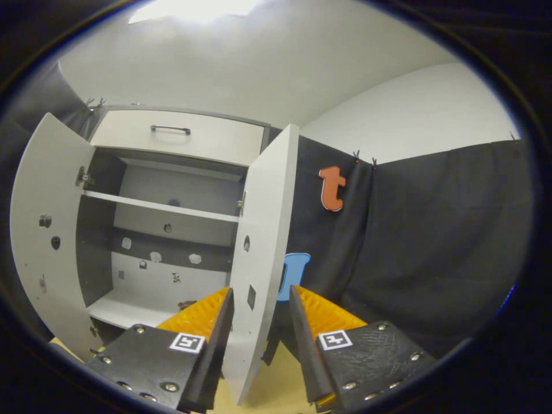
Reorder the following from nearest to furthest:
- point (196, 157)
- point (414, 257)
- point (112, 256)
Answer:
point (196, 157), point (112, 256), point (414, 257)

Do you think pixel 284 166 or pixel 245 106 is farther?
pixel 245 106

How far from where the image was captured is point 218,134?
1.418ft

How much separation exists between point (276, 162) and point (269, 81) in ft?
7.148

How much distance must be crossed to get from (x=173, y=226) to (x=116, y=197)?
0.304m

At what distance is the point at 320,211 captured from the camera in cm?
92.4

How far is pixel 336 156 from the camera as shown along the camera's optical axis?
3.464 ft

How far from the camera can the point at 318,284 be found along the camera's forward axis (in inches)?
35.19

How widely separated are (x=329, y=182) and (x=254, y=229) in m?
0.764

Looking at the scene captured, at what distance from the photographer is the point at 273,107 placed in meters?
2.275

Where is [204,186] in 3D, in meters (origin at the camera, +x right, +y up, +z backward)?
(-0.269, 0.092, -0.661)

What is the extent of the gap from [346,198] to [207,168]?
794 mm

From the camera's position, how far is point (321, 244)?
916mm

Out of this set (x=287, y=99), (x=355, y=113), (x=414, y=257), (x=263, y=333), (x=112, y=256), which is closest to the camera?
(x=263, y=333)

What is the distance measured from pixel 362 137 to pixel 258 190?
5.520 feet

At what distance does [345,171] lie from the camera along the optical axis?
1.049 m

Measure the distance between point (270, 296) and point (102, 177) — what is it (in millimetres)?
609

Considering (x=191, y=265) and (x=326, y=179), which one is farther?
(x=326, y=179)

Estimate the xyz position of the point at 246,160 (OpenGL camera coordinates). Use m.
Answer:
(-0.074, 0.134, -0.451)

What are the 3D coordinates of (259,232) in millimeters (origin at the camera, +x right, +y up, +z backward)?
(-25, -44, -283)

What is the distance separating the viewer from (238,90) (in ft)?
6.167

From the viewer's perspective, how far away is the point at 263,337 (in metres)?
0.200
